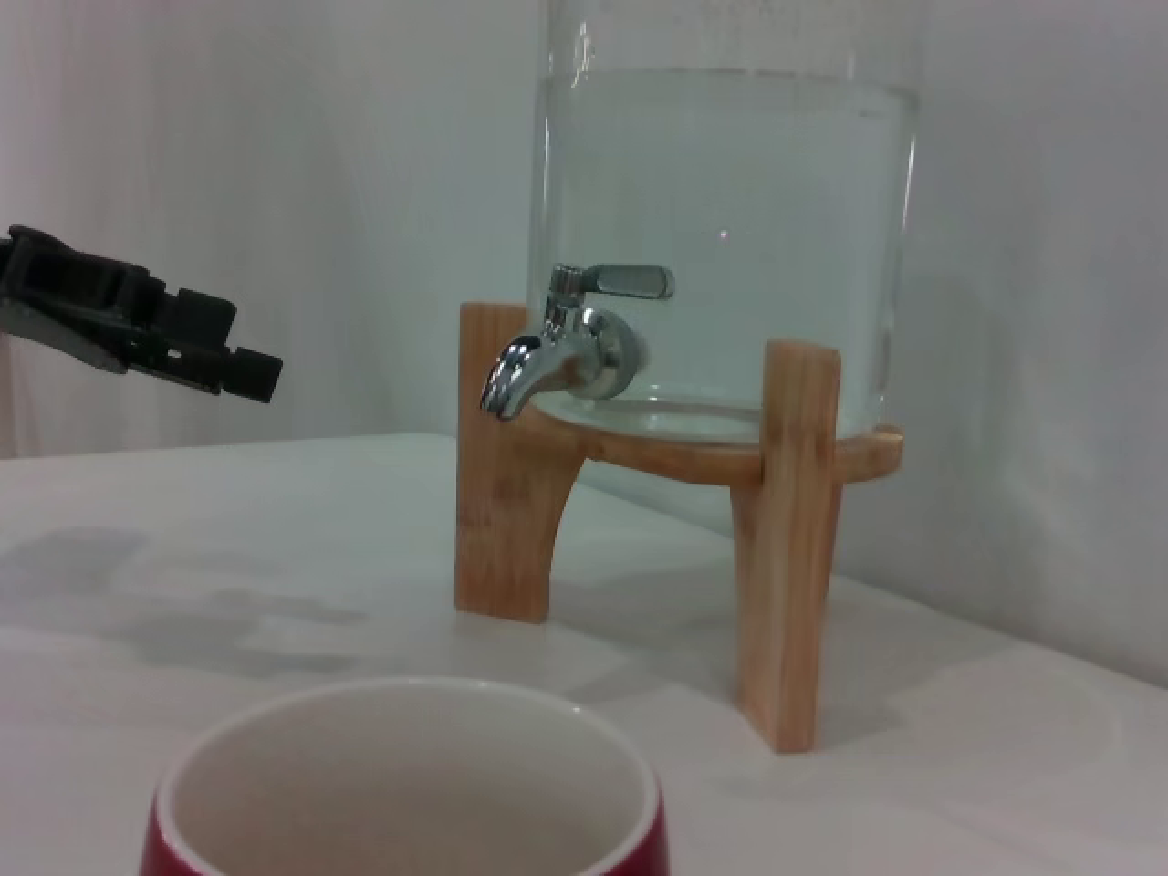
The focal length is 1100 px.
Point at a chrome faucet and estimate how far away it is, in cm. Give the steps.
Location: (586, 351)
Opposite edges: (543, 319), (633, 375)
Apparent size = sqrt((633 - 543)**2 + (375 - 319)**2) = 106 px
True size ~ 4.0 cm
Distance from the camera = focal length * true size / apparent size = 1100 * 4.0 / 106 = 41.5 cm
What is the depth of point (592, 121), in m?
0.41
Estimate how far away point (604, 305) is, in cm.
40.4
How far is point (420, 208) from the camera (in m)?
0.90
